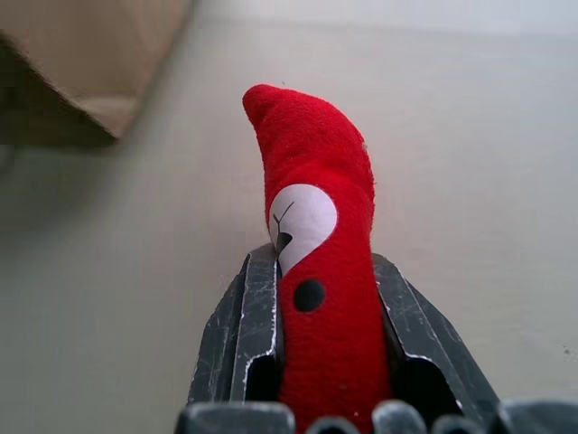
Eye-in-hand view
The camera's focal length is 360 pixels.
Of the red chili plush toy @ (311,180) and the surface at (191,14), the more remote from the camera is the surface at (191,14).
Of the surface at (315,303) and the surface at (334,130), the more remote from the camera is the surface at (334,130).
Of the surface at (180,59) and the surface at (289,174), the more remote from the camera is the surface at (180,59).
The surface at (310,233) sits 7 cm from the camera.
